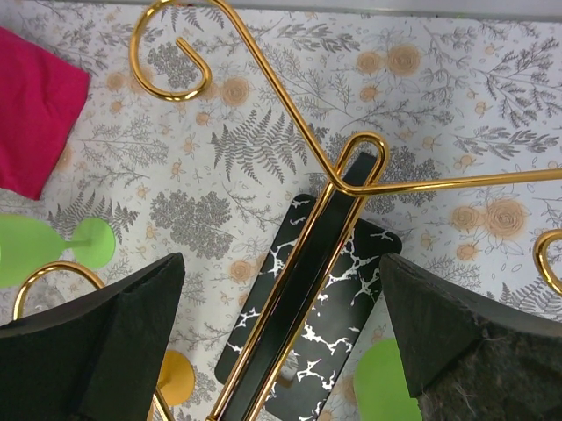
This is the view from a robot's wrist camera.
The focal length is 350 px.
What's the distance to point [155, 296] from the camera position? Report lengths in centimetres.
Maybe 11.6cm.
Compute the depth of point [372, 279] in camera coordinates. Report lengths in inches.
Around 15.6in.
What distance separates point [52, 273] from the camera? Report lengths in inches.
Roughly 20.3in from the viewpoint.
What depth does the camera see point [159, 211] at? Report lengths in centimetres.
Roughly 47.9cm.
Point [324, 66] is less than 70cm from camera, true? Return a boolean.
true
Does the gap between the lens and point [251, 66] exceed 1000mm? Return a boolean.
false
